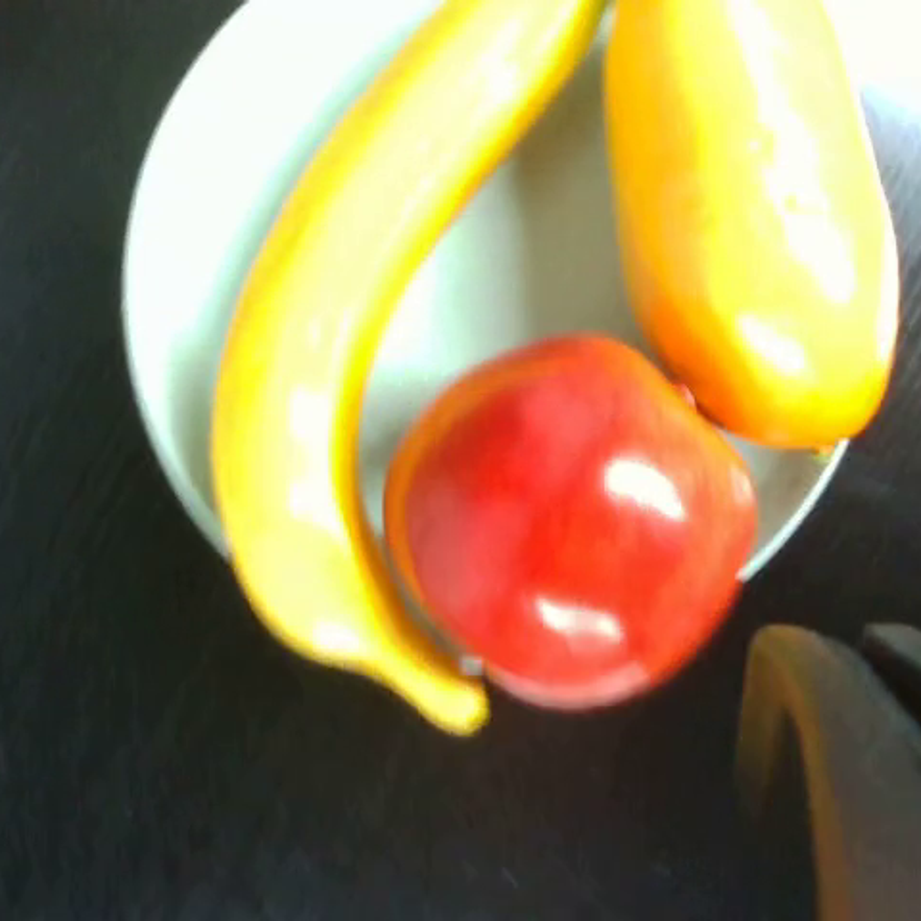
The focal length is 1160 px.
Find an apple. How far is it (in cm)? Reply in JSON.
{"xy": [568, 520], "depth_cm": 23.4}
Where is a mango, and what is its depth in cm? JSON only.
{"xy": [751, 213], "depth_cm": 23.6}
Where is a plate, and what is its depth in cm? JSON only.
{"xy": [177, 213], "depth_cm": 28.9}
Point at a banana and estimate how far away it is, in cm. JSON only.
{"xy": [319, 384], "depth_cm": 27.4}
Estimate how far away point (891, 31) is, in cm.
28.1
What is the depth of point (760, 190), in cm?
23.5
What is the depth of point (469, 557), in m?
0.244
